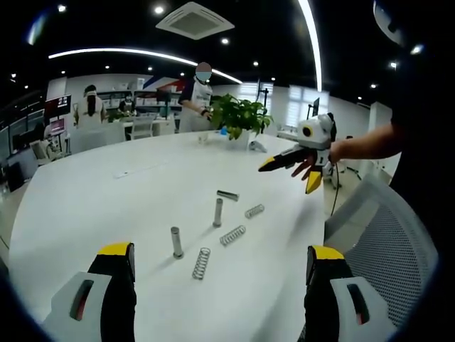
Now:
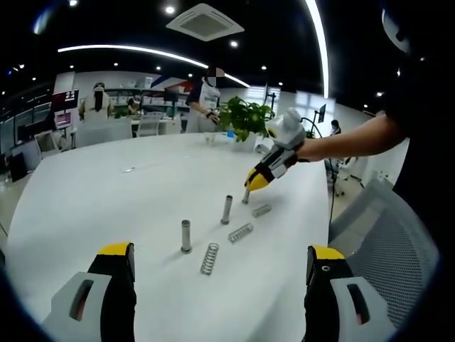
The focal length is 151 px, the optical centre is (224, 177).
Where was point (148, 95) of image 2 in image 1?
[141, 96]
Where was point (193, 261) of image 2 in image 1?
[185, 267]
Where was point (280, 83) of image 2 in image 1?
[273, 78]
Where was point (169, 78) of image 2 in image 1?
[161, 78]
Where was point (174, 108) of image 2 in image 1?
[167, 108]
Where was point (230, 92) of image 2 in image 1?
[223, 89]
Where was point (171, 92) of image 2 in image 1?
[164, 92]
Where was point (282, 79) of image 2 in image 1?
[275, 74]
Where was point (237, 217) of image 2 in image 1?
[229, 219]
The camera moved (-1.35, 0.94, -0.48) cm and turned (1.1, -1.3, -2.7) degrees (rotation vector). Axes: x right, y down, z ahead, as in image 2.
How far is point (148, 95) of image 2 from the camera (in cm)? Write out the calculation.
Match in image 1: (141, 96)
Lens distortion: too large to triangulate
Estimated depth ≈ 412.2 cm
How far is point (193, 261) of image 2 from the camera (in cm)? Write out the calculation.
Match in image 1: (185, 267)
Lens distortion: too large to triangulate
Estimated depth ≈ 18.7 cm
